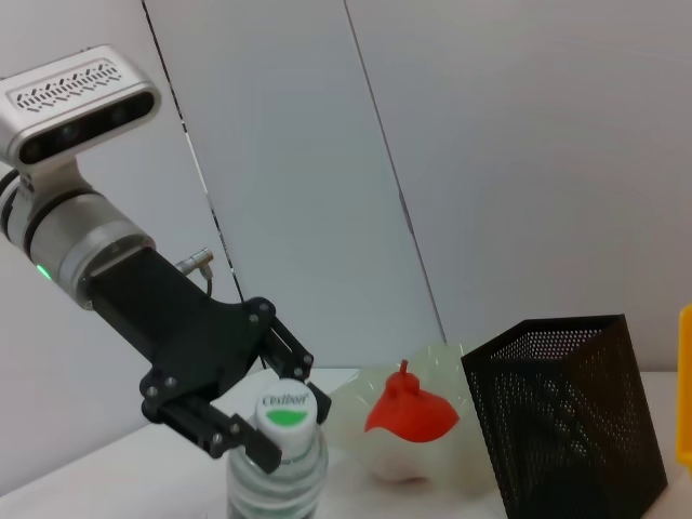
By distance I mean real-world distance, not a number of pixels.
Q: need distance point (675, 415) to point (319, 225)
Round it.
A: 49 cm
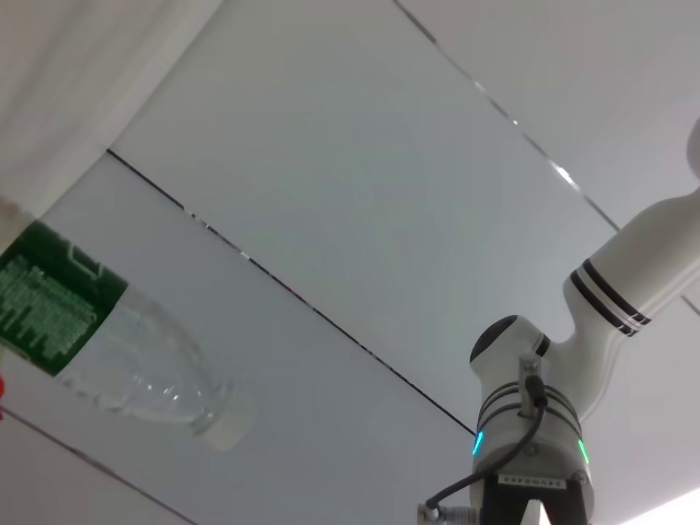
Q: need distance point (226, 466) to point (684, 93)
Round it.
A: 68 cm
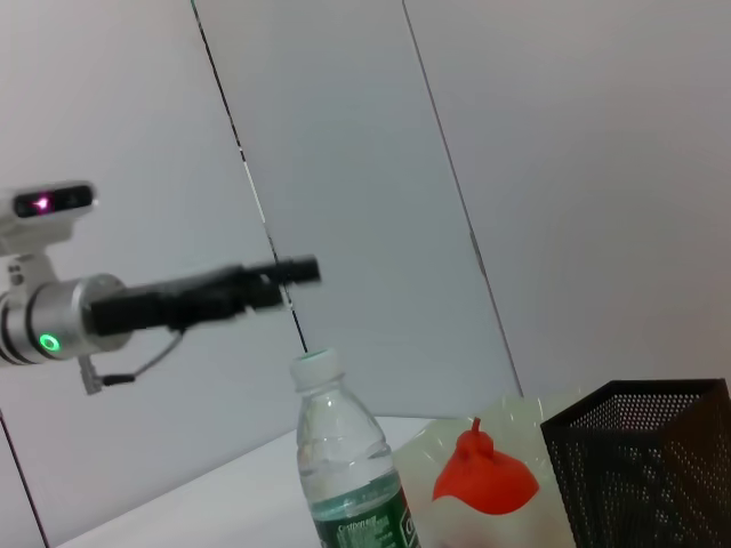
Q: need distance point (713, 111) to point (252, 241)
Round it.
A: 67 cm
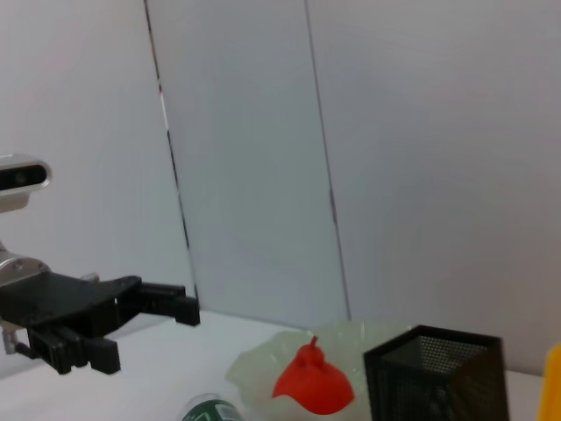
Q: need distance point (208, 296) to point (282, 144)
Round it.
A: 38 cm
